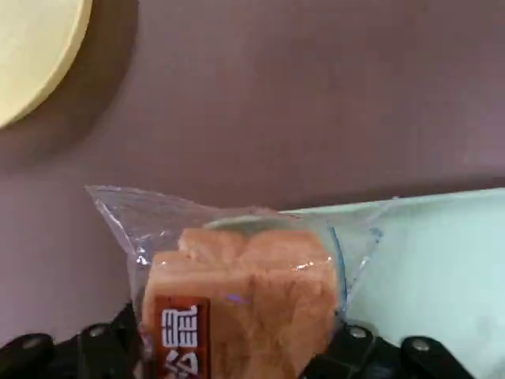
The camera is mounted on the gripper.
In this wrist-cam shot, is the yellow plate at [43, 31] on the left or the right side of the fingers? Left, judging by the image.
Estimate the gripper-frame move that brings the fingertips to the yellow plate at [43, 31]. Move the gripper 0.098 m left, 0.132 m up and 0.012 m forward.
